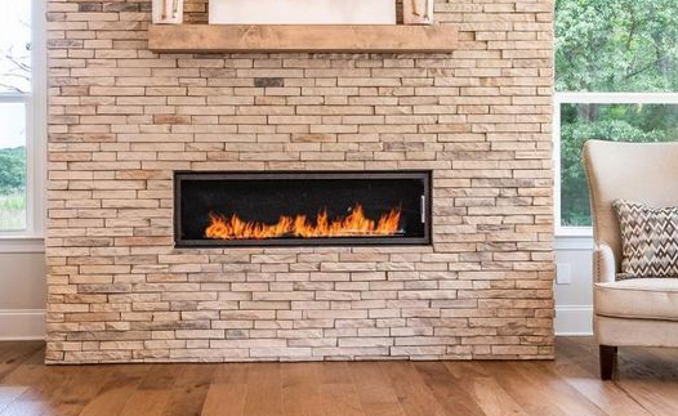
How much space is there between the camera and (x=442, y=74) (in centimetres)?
427

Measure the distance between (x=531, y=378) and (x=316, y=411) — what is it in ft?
3.77

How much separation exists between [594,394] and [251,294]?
165 cm

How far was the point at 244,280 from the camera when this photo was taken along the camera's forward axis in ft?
13.9

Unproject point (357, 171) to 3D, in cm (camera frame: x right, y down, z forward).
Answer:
(9, -18, 428)

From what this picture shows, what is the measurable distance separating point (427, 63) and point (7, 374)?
2522mm

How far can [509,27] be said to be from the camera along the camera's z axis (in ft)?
14.1

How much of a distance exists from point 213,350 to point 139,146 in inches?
42.6

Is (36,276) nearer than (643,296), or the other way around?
(643,296)

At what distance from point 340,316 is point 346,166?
746 mm

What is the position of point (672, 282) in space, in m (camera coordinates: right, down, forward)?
(1.51, 0.34, 3.96)

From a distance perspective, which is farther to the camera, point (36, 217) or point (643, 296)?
point (36, 217)

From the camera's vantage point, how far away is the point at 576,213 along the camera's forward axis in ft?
16.4

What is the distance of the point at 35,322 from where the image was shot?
185 inches

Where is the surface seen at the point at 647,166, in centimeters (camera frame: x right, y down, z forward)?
(157, -21, 439)

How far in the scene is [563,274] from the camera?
490 cm

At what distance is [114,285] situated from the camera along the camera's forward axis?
4.20 m

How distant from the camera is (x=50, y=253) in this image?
4.18 m

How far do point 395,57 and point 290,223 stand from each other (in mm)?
993

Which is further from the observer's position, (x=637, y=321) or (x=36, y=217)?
(x=36, y=217)

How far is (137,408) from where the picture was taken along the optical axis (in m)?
3.39
